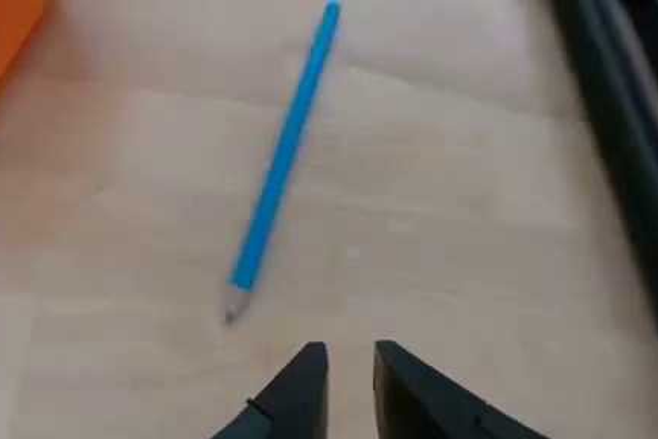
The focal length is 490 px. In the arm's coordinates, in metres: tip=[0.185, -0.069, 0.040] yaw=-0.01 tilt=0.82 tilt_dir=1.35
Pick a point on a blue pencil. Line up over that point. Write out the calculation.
Blue pencil: pixel (270, 200)
Where the gripper would land: (294, 406)
Gap right in the image ~ -0.010 m
Gap up in the image ~ 0.081 m
Image right, in the arm's axes = (cos(yaw), sin(yaw)) = (cos(-0.01), sin(-0.01)) = (1.000, -0.010)
Image up, in the arm's axes = (-sin(yaw), cos(yaw)) = (0.010, 1.000)
Move = gap right * image right + gap up * image up = -0.010 * (1.000, -0.010) + 0.081 * (0.010, 1.000) = (-0.009, 0.081) m
Goal = tip + move = (0.185, -0.069) + (-0.009, 0.081) = (0.176, 0.012) m
Length of the move = sqrt((-0.009)**2 + 0.081**2) = 0.081 m
Already lined up (within 0.02 m)? 0.081 >= 0.02, so no
